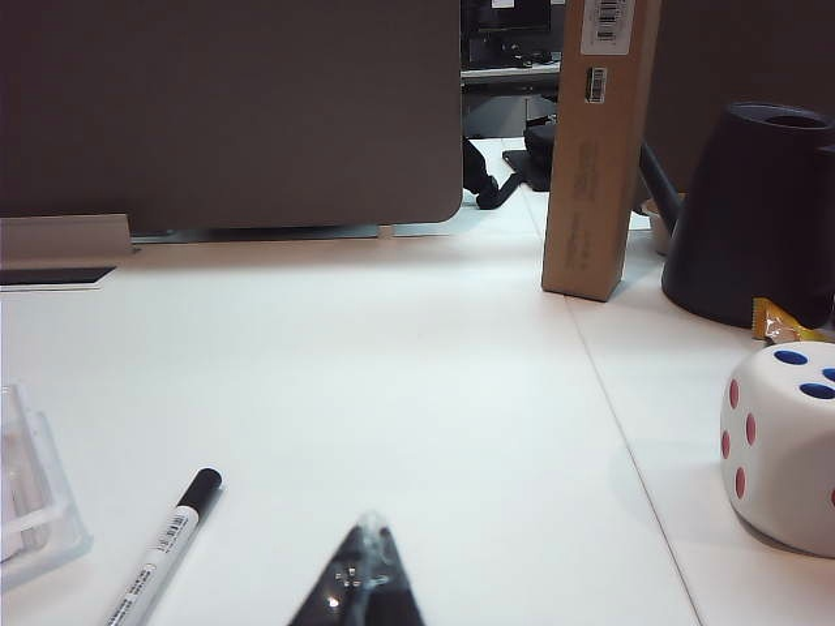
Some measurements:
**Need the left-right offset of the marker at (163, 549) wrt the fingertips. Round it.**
13 centimeters left

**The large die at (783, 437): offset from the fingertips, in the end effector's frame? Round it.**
18 centimeters right / 12 centimeters down / 15 centimeters forward

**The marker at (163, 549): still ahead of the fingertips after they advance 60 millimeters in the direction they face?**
yes

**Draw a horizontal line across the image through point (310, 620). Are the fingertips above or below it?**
above

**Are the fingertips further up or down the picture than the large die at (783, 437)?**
down

